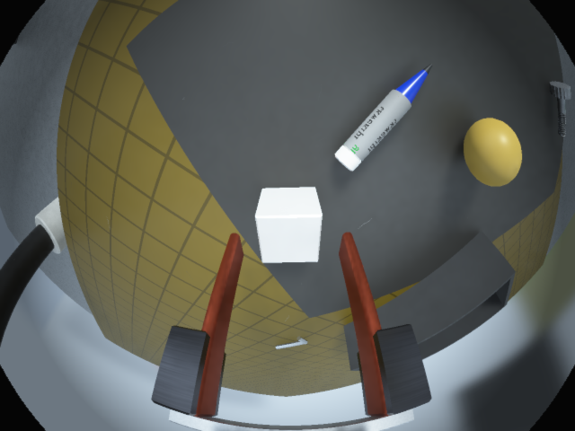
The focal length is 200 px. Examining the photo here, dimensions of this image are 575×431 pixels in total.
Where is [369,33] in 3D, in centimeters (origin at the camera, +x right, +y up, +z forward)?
(5.5, 12.3, 8.8)

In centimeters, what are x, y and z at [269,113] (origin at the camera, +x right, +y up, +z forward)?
(-1.2, 6.9, 12.4)

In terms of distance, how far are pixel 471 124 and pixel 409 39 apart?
3.70 inches

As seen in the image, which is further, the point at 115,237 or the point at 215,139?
the point at 115,237

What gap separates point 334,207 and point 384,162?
0.055 metres

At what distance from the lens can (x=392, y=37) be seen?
0.087 m

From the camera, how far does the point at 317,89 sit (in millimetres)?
114

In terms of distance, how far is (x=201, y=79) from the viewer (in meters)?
0.108

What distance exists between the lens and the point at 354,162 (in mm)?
125

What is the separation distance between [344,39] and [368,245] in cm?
17.9

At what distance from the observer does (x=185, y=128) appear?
127mm

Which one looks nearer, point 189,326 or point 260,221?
point 260,221

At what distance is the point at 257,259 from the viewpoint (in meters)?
0.200

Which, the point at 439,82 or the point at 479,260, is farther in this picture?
the point at 479,260

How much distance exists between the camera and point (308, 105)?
0.121 meters

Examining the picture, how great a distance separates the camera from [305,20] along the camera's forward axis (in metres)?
0.086

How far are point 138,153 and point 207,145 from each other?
7.0 centimetres
